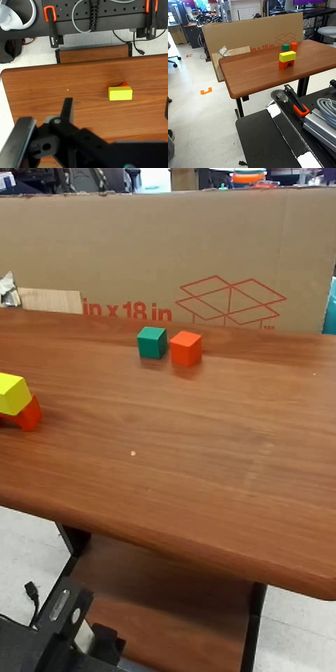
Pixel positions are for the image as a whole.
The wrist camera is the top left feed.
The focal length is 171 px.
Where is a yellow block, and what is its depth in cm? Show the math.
Position in the image: (120, 93)
Edge pixels: (108, 93), (132, 93)
Span in the image = 132 - 108 = 24 px
Physical span ~ 6.4 cm
Depth = focal length * physical span / span in the image = 171 * 6.4 / 24 = 45.6 cm
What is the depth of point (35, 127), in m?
0.11
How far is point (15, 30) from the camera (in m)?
0.48
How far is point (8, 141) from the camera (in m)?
0.09
